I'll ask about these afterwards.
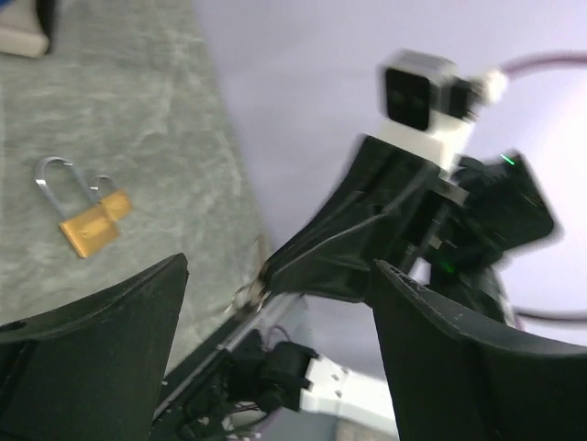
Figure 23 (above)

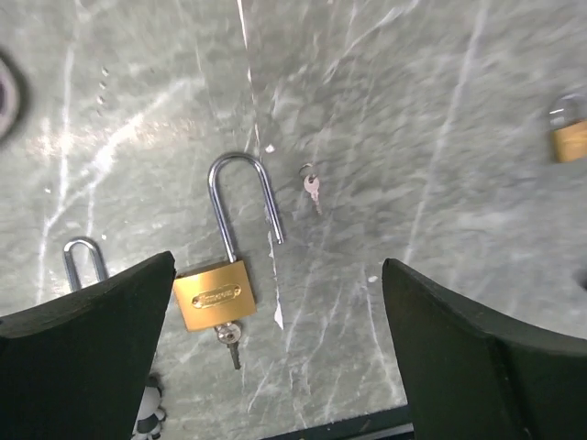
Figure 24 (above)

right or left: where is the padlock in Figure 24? Right.
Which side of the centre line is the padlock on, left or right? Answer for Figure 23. Left.
